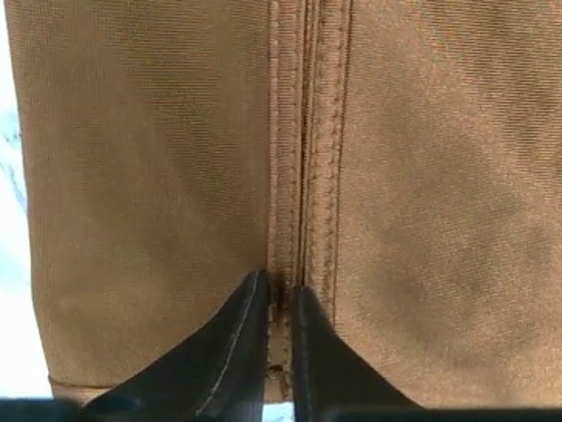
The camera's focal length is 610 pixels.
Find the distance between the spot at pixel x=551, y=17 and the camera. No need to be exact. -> 13 centimetres
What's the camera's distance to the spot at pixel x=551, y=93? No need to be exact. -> 13 centimetres
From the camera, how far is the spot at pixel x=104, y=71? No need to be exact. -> 14 centimetres
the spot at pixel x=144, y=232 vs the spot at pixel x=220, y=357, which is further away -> the spot at pixel x=144, y=232
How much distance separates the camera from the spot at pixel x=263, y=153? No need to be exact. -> 14 centimetres
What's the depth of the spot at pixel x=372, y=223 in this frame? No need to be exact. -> 14 centimetres
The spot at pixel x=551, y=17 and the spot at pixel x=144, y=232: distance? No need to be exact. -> 11 centimetres
